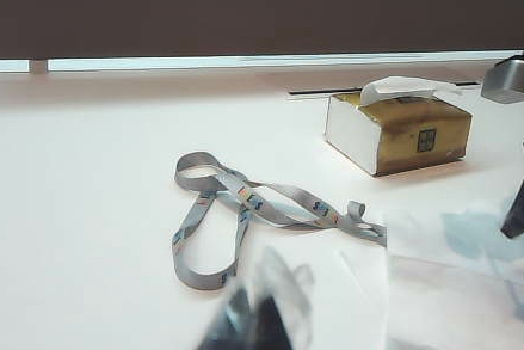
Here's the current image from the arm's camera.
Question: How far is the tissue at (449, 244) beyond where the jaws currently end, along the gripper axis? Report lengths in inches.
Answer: Something like 11 inches.

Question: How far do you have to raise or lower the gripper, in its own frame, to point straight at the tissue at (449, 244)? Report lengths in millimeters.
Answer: Go 257 millimeters down.

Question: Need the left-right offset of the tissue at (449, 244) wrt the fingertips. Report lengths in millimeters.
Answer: Looks like 131 millimeters right.

